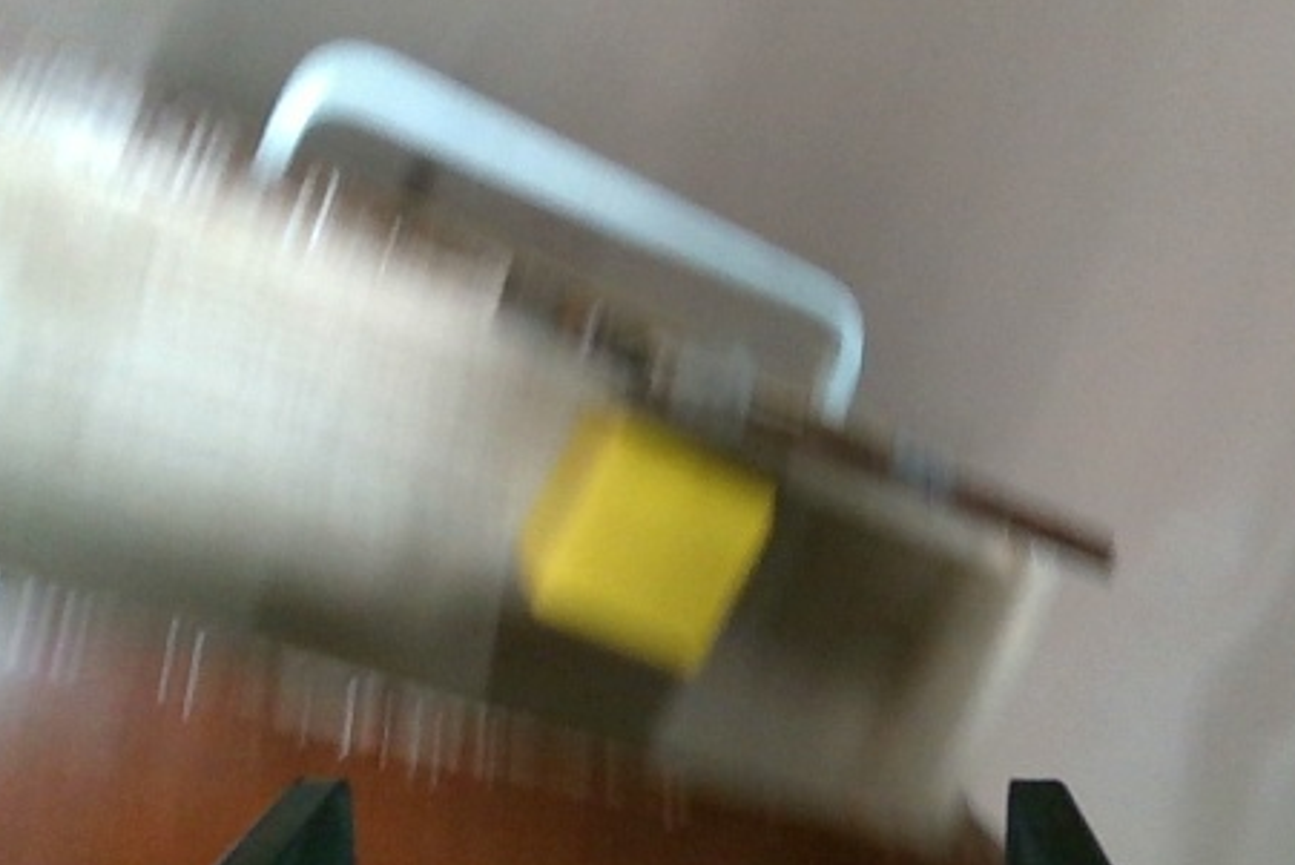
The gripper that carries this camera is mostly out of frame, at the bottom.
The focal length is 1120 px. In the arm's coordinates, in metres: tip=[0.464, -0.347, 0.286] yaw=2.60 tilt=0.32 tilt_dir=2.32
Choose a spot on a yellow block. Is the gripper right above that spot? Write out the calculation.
Yellow block: at (650, 541)
Where the gripper would land: (551, 560)
Gap right in the image ≈ 0.025 m
Gap up in the image ≈ 0.002 m
Image right, in the arm's axes = (cos(yaw), sin(yaw)) = (cos(2.60), sin(2.60)) = (-0.857, 0.516)
Image up, in the arm's axes = (-sin(yaw), cos(yaw)) = (-0.516, -0.857)
Move = gap right * image right + gap up * image up = 0.025 * (-0.857, 0.516) + 0.002 * (-0.516, -0.857) = (-0.022, 0.011) m
Target = tip + move = (0.464, -0.347) + (-0.022, 0.011) = (0.442, -0.336) m
Length of the move = sqrt((-0.022)^2 + 0.011^2) = 0.025 m
Lined up (within 0.02 m)? 0.025 >= 0.02, so no
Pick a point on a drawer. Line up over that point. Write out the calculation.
Drawer: at (142, 395)
Where the gripper would land: (551, 560)
Gap right in the image ≈ -0.095 m
Gap up in the image ≈ 0.048 m
Image right, in the arm's axes = (cos(yaw), sin(yaw)) = (cos(2.60), sin(2.60)) = (-0.857, 0.516)
Image up, in the arm's axes = (-sin(yaw), cos(yaw)) = (-0.516, -0.857)
Move = gap right * image right + gap up * image up = -0.095 * (-0.857, 0.516) + 0.048 * (-0.516, -0.857) = (0.057, -0.090) m
Target = tip + move = (0.464, -0.347) + (0.057, -0.090) = (0.521, -0.437) m
Length of the move = sqrt(0.057^2 + (-0.090)^2) = 0.107 m
Lined up before moving (within 0.02 m)? 0.107 >= 0.02, so no
